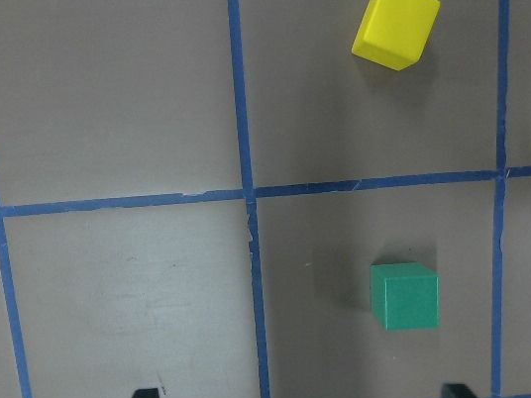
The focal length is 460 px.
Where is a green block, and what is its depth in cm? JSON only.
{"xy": [404, 289], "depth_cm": 40.8}
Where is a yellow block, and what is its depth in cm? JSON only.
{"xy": [398, 21], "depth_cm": 36.9}
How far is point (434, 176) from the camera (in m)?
0.441
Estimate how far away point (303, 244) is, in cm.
44.9
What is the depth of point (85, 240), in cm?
44.1
